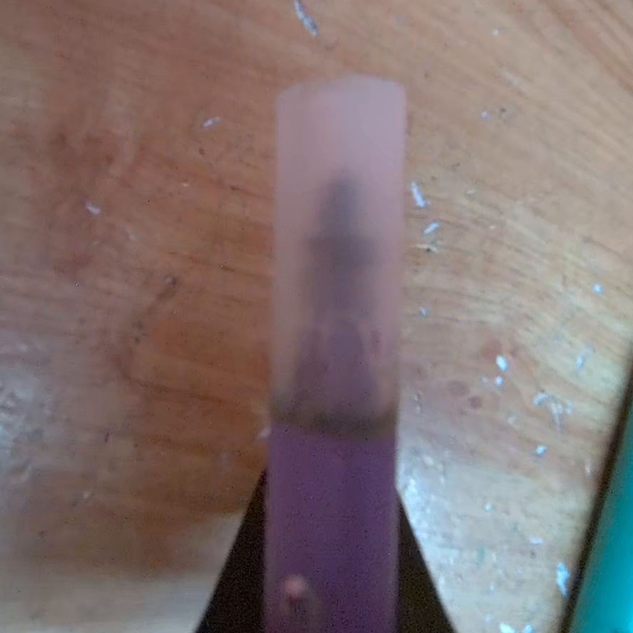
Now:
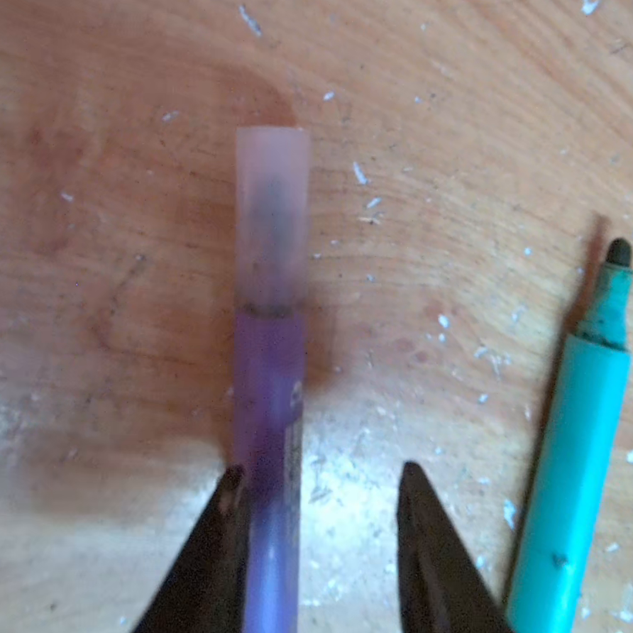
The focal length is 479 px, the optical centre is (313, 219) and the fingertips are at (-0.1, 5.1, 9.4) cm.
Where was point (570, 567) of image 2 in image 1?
out of view
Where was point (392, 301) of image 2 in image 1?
[447, 339]
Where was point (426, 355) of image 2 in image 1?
[480, 400]
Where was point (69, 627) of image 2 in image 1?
out of view
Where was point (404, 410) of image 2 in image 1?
[453, 460]
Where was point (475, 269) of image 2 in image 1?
[539, 306]
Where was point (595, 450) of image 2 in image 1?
out of view
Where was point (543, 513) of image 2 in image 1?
[604, 584]
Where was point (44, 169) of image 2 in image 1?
[68, 177]
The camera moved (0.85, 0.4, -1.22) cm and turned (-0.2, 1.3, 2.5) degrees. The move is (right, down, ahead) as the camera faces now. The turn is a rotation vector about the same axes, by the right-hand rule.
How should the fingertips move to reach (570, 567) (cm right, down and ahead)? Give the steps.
Match in image 1: out of view, so can't triangulate
Estimated depth ≈ 12.3 cm
Right of the camera ≈ 6.6 cm
Down from the camera ≈ 8.4 cm
Offset = (right, down, depth) − fingertips = (6.6, 8.4, 12.3) − (-0.1, 5.1, 9.4) = (6.7, 3.3, 2.9) cm
Would the fingertips close on that exact spot? no
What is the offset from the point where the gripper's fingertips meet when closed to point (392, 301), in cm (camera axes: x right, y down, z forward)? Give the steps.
Match in image 1: (447, 339)
Lens distortion: small
Corrected for the turn = (447, 339) rotated by (0.2, -1.3, -2.5) degrees = (440, 331)
Shift in x = 440 − 392 = 48 px
Pixels from centre = 440 − 313 = 127 px
Depth = (focal length × move right − pixels from centre × move ahead) / shift = (479 × 0.85 − 127 × (-1.22)) / 48 = (407.15 − (-154.94)) / 48 = 562.09 / 48 = 11.7 cm
Right of the camera = (x − centre x) × depth / focal length = (392 − 313) × 11.7 / 479 = 1.9 cm
Down from the camera = (y − centre y) × depth / focal length = (301 − 219) × 11.7 / 479 = 2.0 cm
Offset = (right, down, depth) − fingertips = (1.9, 2.0, 11.7) − (-0.1, 5.1, 9.4) = (2.0, -3.1, 2.3) cm
Would the fingertips close on that exact spot? no
